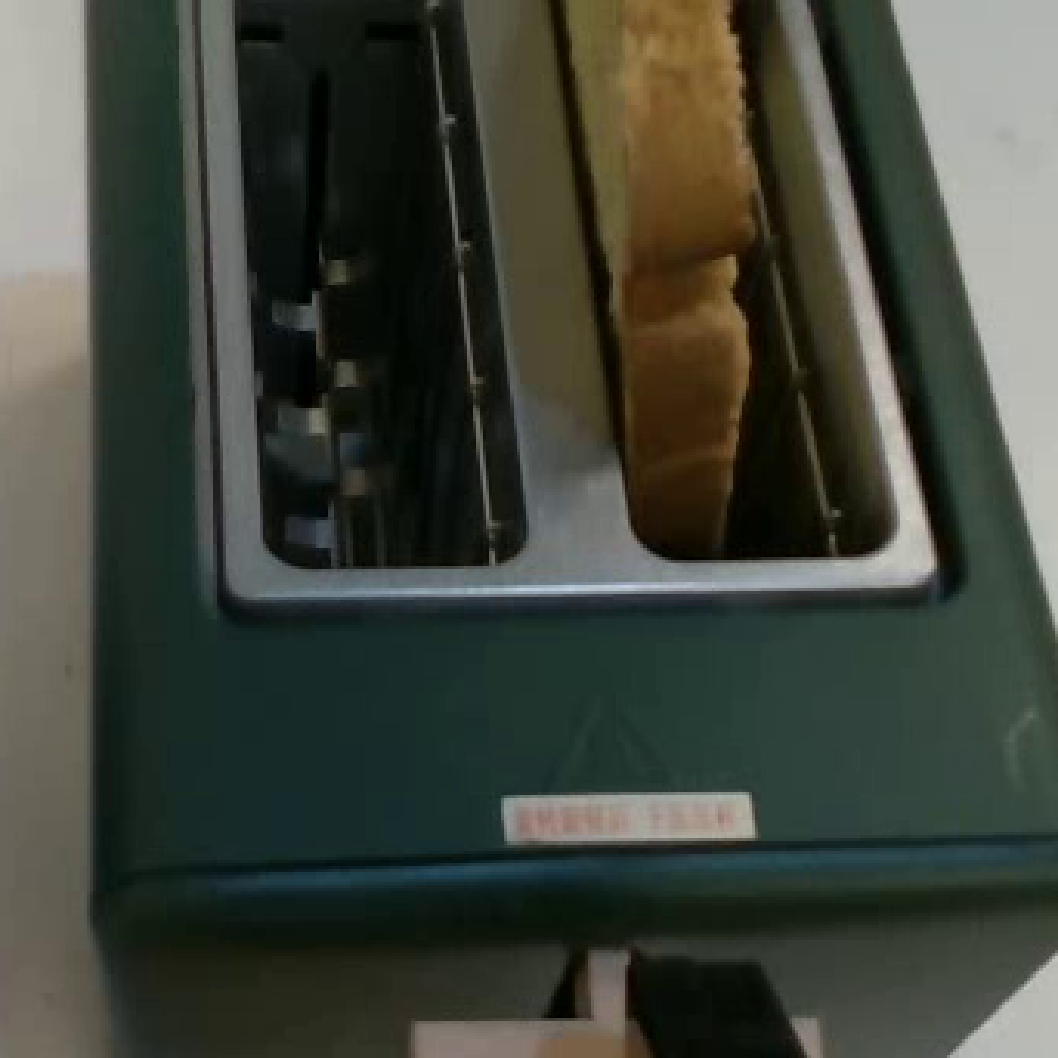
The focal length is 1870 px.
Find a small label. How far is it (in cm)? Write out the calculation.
Position in the image: (632, 821)
Edges: (502, 819), (753, 819)
Size in pixels = 753 - 502 = 251 px
Actual size: about 3.0 cm
Depth = focal length * actual size / size in pixels = 1870 * 3.0 / 251 = 22.4 cm
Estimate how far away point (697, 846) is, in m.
0.220
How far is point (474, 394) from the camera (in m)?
0.258
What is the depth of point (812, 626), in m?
0.235
